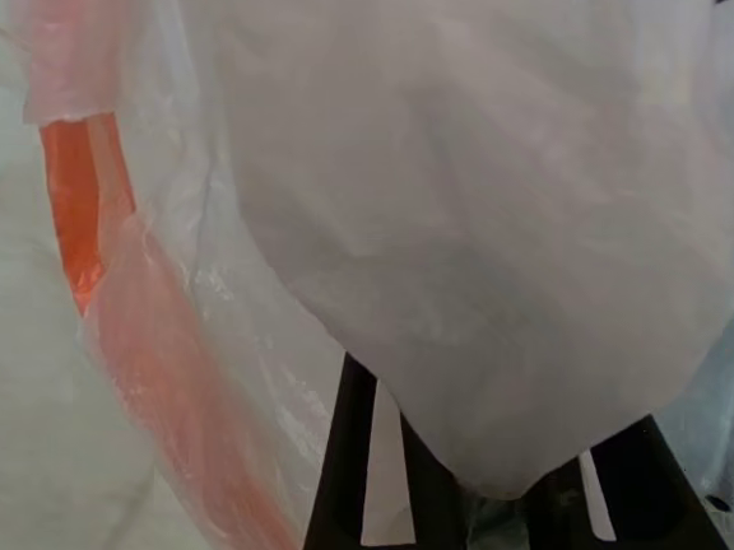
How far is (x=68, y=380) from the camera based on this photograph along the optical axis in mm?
417

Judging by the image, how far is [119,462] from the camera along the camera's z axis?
1.410 feet

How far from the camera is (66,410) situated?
0.423m

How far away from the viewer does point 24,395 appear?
42.2cm

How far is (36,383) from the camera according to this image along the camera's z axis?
0.419 meters

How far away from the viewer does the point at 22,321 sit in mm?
408

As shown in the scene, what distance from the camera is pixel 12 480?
1.451ft
